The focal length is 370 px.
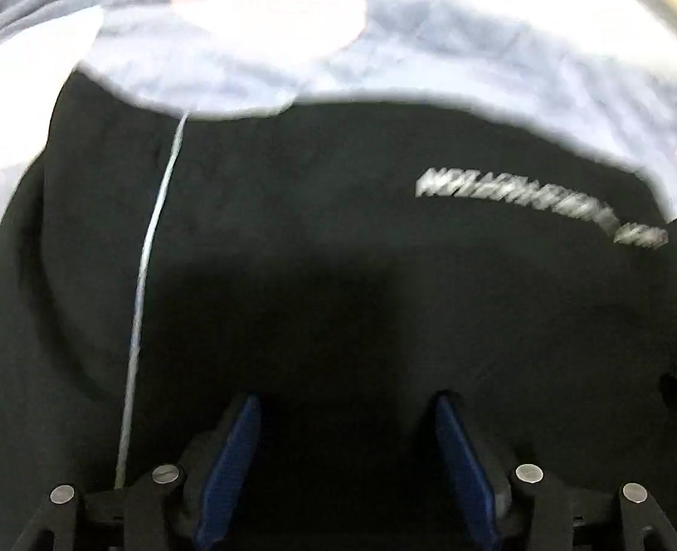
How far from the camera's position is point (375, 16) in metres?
0.316

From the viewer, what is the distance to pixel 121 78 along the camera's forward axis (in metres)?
0.214

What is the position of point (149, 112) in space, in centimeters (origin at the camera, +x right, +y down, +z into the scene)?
(-11.3, -10.0, 19.1)

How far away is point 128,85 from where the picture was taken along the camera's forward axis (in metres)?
0.212

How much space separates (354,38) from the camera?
0.300 metres

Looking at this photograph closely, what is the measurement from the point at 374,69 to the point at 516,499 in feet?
1.026

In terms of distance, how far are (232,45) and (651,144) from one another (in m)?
0.511

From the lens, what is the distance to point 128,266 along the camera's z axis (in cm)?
14.6

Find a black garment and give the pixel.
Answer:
[358,264]

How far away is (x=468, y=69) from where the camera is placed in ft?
1.044

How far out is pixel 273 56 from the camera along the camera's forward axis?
0.842ft

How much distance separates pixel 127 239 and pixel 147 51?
0.190 meters

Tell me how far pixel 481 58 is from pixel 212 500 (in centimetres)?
43.0

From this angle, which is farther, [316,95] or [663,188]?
[663,188]

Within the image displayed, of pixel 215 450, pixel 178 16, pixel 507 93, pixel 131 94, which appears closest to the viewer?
pixel 215 450

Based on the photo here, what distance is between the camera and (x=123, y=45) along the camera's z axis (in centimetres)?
23.1

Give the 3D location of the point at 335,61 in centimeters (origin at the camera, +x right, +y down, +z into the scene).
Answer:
(-0.3, -17.9, 27.8)
